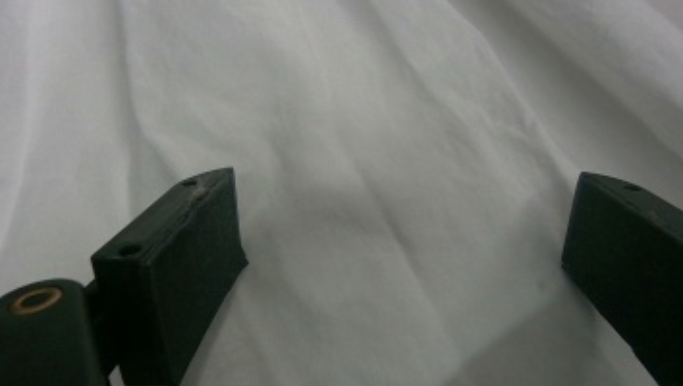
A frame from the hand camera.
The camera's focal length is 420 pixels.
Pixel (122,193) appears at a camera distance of 11.6 centimeters.
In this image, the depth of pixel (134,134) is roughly 12.3 centimeters.
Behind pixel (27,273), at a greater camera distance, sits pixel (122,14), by 3.5 centimeters.
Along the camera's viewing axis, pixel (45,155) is 12.2 centimeters out.
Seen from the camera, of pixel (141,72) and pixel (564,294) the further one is pixel (141,72).
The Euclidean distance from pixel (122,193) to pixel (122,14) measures 6.7 centimeters.
